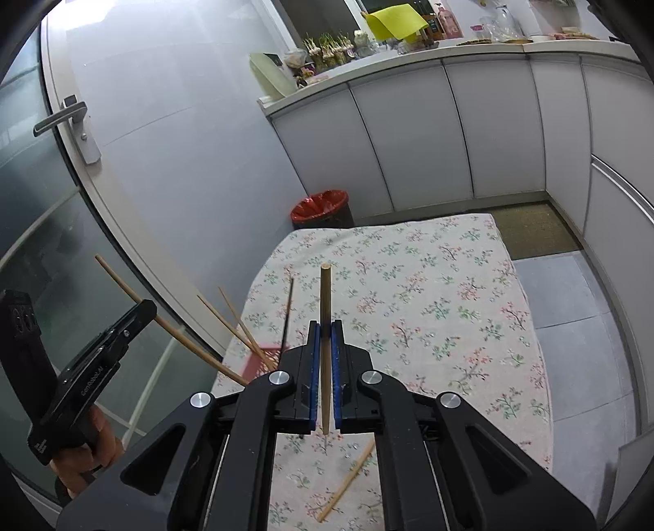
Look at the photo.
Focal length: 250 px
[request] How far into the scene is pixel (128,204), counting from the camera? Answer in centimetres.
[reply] 36 centimetres
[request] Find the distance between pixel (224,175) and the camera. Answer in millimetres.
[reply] 764 millimetres
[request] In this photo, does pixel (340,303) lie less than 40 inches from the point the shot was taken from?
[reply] Yes
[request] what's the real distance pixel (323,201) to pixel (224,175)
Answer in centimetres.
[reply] 49 centimetres
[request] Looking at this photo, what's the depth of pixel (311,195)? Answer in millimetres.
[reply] 1231 millimetres
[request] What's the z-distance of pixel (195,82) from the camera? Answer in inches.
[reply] 24 inches
